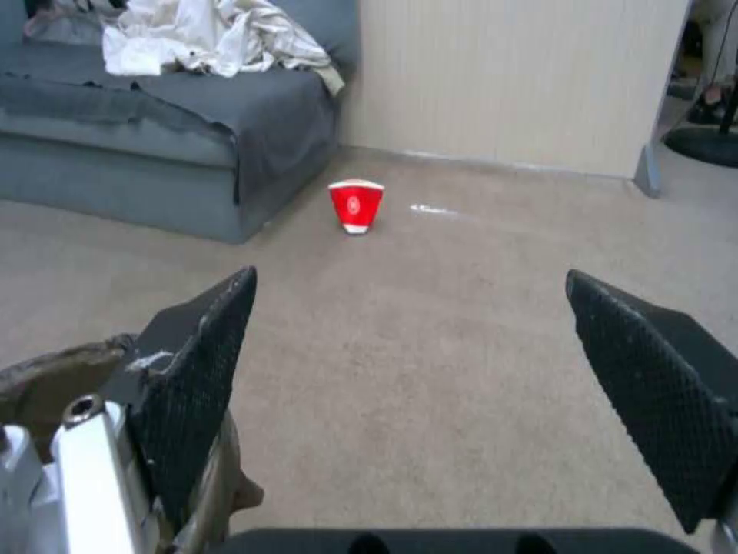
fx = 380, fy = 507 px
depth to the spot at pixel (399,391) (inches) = 26.3
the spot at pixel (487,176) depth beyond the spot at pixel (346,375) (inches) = 27.7
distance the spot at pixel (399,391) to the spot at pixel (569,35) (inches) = 46.4
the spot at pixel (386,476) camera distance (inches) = 21.5
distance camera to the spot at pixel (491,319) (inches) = 32.0
